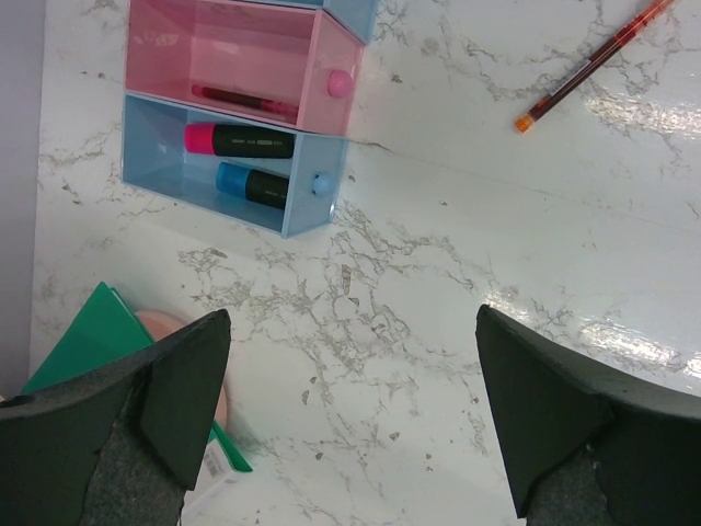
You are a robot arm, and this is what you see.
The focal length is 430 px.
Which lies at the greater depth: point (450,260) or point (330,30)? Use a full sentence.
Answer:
Depth comparison of point (450,260) and point (330,30): the farther is point (450,260).
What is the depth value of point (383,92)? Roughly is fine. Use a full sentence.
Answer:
The camera is separated from point (383,92) by 34 cm.
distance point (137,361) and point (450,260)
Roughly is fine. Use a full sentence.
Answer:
The Euclidean distance from point (137,361) to point (450,260) measures 27 cm.
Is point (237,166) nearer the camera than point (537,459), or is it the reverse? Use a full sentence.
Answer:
Checking point (237,166) against point (537,459), the one with less depth is point (537,459).
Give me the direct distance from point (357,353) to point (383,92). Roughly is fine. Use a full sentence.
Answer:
Taking depth into account, point (357,353) and point (383,92) are 22 cm apart.
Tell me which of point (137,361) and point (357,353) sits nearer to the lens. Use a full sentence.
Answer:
For point (137,361) versus point (357,353), closer to the camera is point (137,361).
